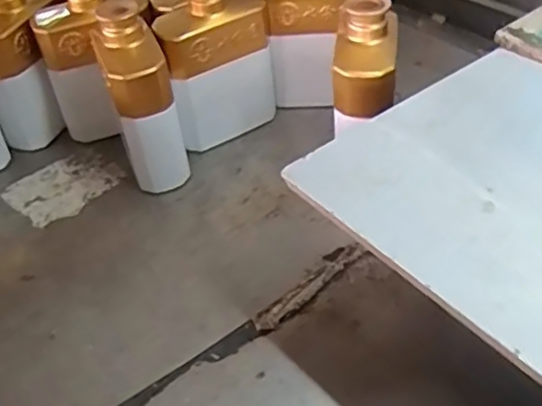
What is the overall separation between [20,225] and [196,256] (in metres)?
0.18

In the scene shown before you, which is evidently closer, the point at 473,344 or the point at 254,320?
the point at 473,344

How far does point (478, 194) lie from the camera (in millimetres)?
380

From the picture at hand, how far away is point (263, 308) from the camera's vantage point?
488 mm

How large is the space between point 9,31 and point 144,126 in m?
0.17

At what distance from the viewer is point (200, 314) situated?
489mm

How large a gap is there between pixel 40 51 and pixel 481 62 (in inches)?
15.84

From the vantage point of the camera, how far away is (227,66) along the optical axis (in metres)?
0.59

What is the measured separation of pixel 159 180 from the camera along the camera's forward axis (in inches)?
23.36

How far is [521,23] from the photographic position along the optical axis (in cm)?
51.0

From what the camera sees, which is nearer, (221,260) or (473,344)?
(473,344)

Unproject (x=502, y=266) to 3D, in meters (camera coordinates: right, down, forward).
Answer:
(0.129, 0.036, 0.337)

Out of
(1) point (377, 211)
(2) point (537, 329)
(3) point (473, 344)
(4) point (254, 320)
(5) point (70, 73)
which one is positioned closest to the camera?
(2) point (537, 329)

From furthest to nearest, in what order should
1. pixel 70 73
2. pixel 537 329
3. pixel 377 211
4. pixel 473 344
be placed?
pixel 70 73, pixel 473 344, pixel 377 211, pixel 537 329

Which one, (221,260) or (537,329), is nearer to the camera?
(537,329)

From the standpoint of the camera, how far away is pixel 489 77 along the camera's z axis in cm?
46.8

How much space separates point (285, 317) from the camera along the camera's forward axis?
0.48 metres

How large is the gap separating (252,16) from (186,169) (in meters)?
0.16

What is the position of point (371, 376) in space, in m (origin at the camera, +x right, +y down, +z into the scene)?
(0.072, 0.125, 0.438)

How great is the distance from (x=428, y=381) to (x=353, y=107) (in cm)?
22.6

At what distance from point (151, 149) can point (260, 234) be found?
0.13 m

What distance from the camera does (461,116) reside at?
1.432 ft

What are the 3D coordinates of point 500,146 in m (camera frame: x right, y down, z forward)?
(0.156, -0.038, 0.413)
